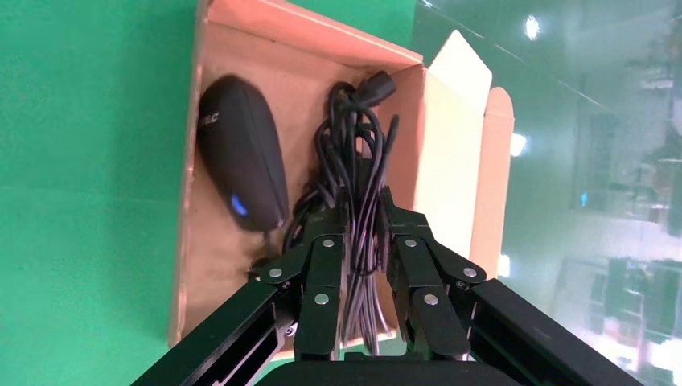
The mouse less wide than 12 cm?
yes

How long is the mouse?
11.0 cm

